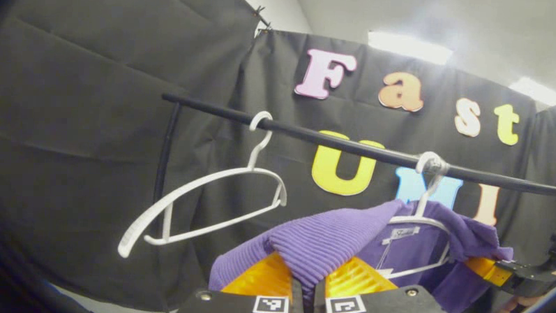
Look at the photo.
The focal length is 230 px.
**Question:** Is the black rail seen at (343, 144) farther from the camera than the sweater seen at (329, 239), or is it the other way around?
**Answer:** The black rail.

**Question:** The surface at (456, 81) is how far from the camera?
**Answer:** 35.0 inches.

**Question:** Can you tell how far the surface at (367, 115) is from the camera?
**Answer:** 39.7 inches.

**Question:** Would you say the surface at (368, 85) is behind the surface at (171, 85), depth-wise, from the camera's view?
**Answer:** Yes.

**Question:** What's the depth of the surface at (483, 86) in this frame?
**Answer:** 32.4 inches.

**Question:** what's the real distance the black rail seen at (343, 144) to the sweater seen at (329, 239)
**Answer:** 7.9 inches.

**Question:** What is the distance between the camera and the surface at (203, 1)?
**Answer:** 32.3 inches.

